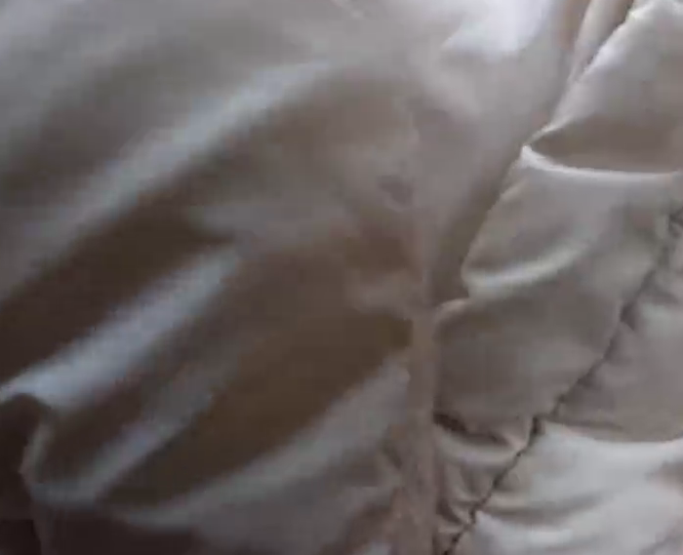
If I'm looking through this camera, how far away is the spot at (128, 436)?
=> Somewhere near 5.4 centimeters.
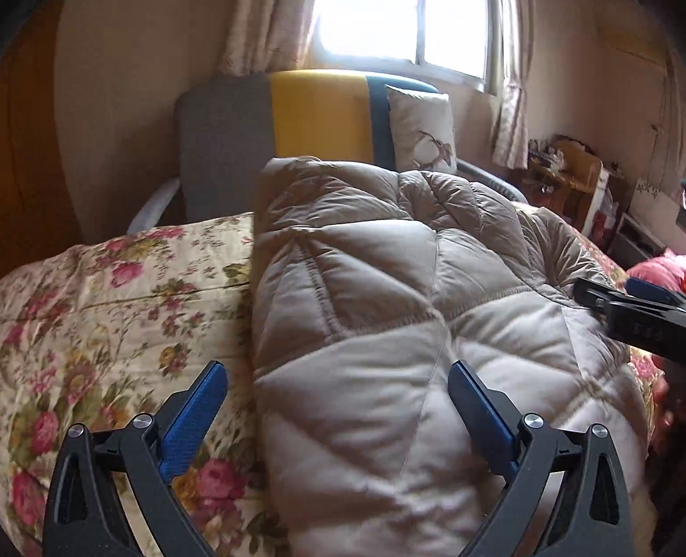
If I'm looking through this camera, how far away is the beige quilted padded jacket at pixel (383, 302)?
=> Somewhere near 13.1 centimeters.
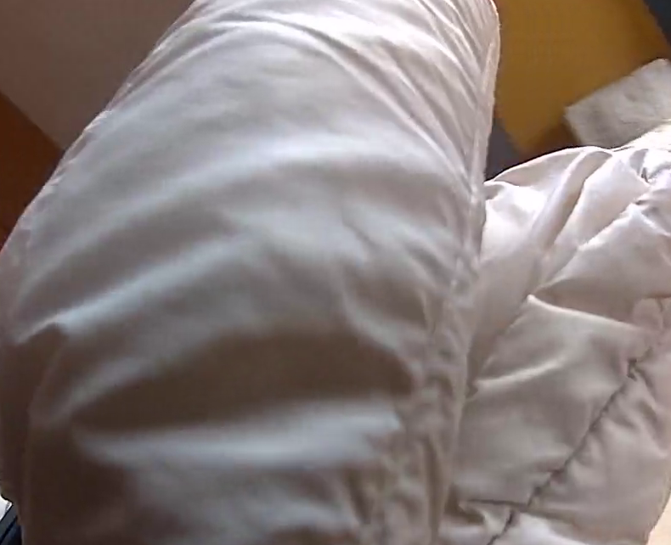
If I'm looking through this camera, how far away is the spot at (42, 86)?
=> Somewhere near 145.8 centimeters.
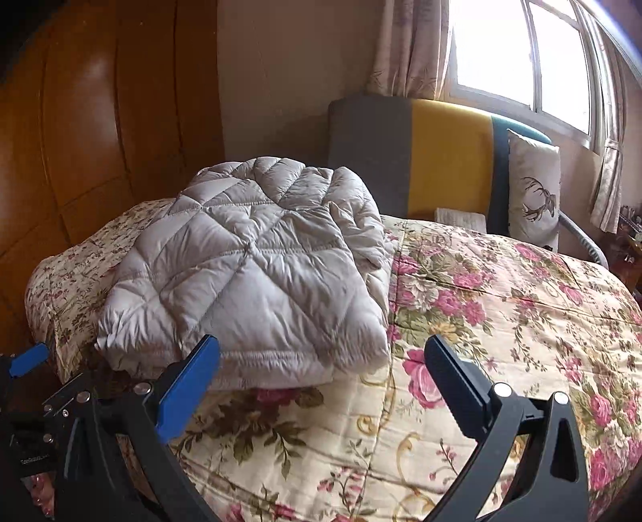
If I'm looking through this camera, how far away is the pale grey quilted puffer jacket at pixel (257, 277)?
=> Somewhere near 17.5 centimeters.
